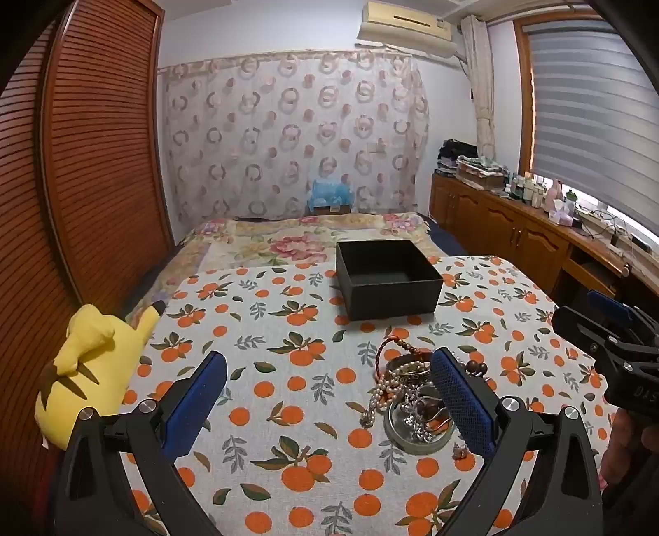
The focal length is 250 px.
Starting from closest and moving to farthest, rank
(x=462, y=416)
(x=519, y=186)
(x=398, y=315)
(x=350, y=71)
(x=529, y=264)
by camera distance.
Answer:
(x=462, y=416), (x=398, y=315), (x=529, y=264), (x=519, y=186), (x=350, y=71)

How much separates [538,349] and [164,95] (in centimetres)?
266.0

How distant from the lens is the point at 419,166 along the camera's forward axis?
2078mm

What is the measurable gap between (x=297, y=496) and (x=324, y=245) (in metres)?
1.127

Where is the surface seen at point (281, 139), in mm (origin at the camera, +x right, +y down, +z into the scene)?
(-391, -1153, 1834)

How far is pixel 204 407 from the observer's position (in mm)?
82

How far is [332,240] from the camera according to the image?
126.8 cm

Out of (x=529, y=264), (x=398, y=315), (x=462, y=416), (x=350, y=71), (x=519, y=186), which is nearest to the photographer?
(x=462, y=416)

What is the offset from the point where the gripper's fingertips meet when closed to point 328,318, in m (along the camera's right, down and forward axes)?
(-0.001, 0.016, 0.206)

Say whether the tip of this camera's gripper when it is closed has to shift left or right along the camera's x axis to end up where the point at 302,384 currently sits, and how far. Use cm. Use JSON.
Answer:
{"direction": "left", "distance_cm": 2.8}

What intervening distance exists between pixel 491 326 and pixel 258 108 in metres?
2.144

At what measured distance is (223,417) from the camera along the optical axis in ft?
0.678

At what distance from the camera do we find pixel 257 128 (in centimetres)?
174.5

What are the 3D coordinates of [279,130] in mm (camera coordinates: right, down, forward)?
(-406, -1227, 1786)

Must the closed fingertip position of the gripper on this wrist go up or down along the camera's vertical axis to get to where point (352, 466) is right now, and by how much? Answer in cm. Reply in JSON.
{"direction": "down", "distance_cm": 12.2}

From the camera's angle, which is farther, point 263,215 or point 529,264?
point 263,215

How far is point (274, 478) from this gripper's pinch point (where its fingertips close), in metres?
0.141

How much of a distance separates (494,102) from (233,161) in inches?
92.26

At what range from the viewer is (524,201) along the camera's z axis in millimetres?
1345

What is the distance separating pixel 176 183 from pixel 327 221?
4.903ft

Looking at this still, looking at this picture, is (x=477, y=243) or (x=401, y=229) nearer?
(x=401, y=229)

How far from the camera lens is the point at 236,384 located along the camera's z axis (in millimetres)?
243

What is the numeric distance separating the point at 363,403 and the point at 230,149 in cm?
215.1

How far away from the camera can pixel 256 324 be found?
32.4 centimetres

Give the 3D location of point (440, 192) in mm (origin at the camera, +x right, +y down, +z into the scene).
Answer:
(1022, -813, 2089)

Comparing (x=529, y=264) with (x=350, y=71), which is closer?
(x=529, y=264)

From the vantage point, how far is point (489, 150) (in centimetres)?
164.5
